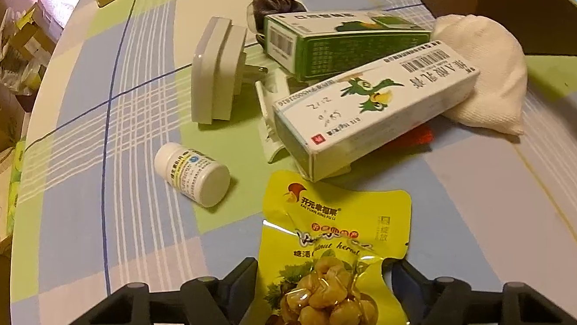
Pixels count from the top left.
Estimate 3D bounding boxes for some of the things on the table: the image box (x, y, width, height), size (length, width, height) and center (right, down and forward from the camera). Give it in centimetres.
1. white product box: [274, 41, 206, 140]; [12.5, 4.0, 5.5]; [5.6, -2.7, 18.4] cm
2. white pill bottle: [154, 142, 76, 65]; [4.9, 2.5, 2.8]; [-6.1, 0.9, 19.8] cm

